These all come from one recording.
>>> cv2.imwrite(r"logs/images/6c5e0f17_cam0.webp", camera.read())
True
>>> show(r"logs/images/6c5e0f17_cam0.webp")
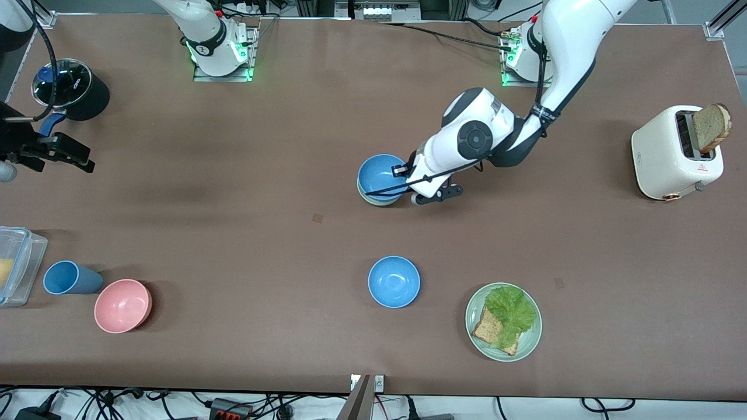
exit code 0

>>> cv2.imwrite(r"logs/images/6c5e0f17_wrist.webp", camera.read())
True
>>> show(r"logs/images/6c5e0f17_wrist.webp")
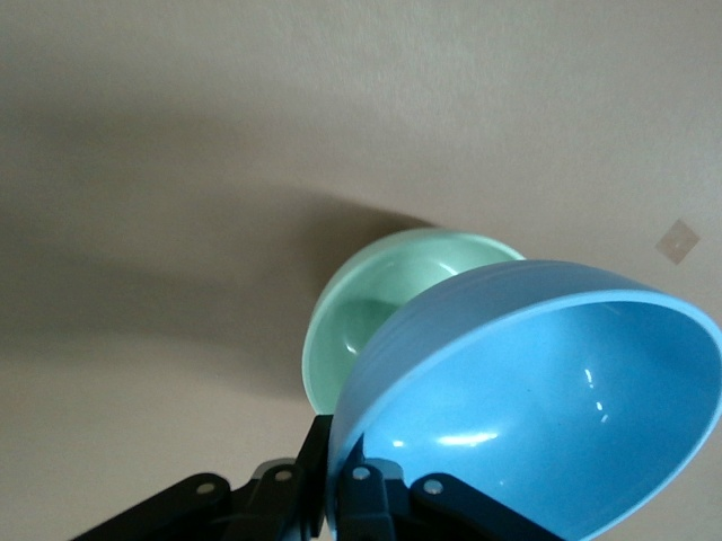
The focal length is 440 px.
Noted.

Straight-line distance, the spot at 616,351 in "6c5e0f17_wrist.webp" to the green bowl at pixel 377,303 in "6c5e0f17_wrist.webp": one hundred twenty-six millimetres.
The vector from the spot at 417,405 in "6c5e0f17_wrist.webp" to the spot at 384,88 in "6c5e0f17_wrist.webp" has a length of one hundred fifty-three millimetres.
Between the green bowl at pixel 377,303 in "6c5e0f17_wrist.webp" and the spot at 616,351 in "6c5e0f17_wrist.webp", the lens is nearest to the spot at 616,351 in "6c5e0f17_wrist.webp".
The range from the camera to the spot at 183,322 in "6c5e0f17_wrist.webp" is two hundred forty-seven millimetres.
